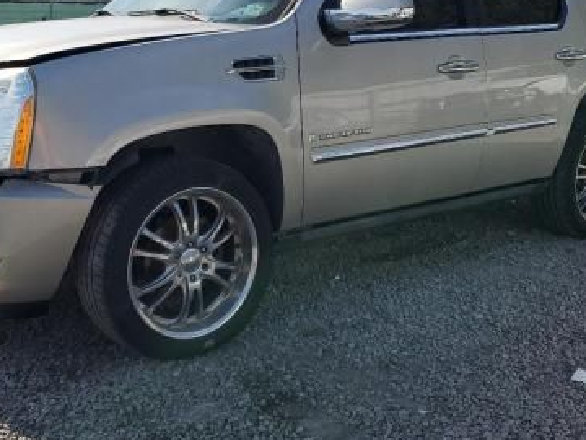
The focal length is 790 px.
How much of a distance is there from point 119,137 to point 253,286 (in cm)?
96

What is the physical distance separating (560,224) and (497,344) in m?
1.84

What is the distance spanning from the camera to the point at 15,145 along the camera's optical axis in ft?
9.25

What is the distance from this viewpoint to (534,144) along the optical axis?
479cm

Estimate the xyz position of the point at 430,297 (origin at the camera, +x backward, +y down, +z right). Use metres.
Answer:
(-4.25, 0.40, 0.72)

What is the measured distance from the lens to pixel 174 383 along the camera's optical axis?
10.5ft

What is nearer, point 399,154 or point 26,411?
point 26,411

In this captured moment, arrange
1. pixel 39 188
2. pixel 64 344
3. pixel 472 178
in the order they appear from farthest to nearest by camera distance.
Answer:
pixel 472 178 > pixel 64 344 > pixel 39 188

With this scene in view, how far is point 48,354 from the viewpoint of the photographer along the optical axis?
3.44 meters

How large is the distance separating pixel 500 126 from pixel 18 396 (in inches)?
115

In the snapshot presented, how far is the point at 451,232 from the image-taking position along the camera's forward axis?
17.8 ft

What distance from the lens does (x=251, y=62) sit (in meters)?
3.37

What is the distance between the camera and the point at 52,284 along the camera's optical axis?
306 centimetres

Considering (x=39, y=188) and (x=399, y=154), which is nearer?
(x=39, y=188)

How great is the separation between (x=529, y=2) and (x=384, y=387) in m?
2.65

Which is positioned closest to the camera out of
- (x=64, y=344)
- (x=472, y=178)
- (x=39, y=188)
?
(x=39, y=188)

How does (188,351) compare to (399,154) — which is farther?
(399,154)

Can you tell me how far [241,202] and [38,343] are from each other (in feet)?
3.70

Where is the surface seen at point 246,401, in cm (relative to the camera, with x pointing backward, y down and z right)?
(-310, 70, -18)

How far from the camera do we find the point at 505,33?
4470 mm

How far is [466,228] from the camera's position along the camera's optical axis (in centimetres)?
552

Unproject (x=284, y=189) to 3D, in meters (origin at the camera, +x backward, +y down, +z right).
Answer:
(-3.60, -0.14, -0.04)

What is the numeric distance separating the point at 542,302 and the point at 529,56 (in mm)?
1425
